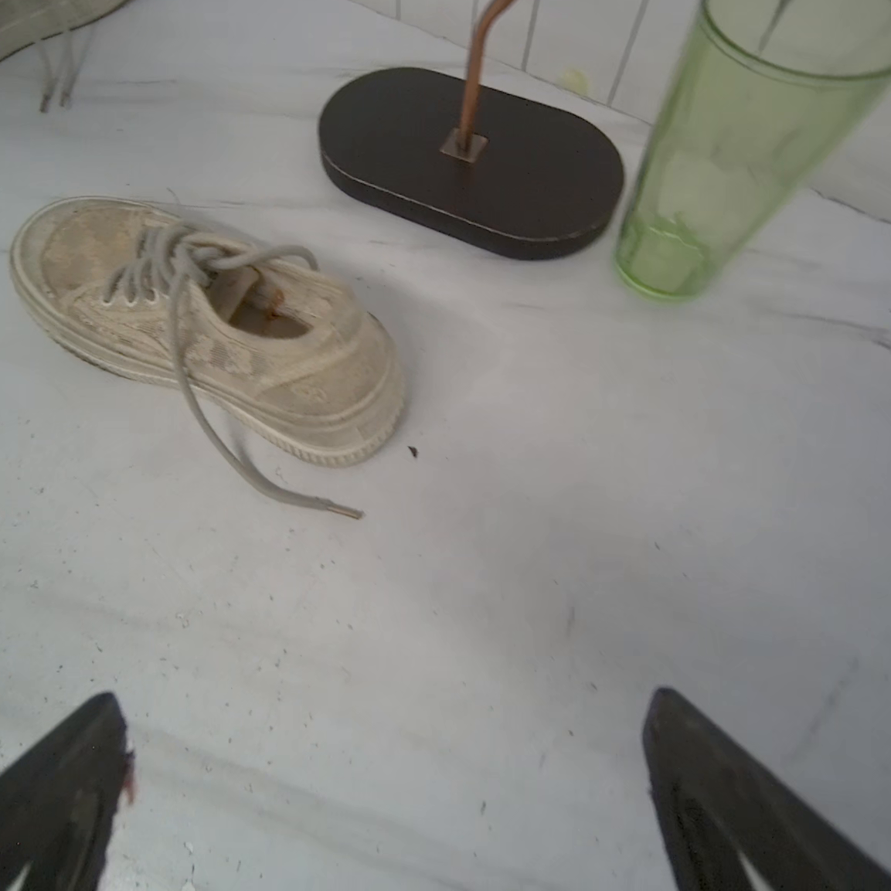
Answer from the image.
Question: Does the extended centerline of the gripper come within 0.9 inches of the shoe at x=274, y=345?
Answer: No

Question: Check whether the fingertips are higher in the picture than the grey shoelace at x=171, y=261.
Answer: No.

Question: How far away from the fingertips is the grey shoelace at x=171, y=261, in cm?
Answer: Around 22.8 centimeters to the grey shoelace at x=171, y=261.

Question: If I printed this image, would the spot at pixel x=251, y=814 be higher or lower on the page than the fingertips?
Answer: The spot at pixel x=251, y=814 is lower in the image.

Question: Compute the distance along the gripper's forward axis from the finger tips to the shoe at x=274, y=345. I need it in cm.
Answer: Around 16.2 centimeters forward.

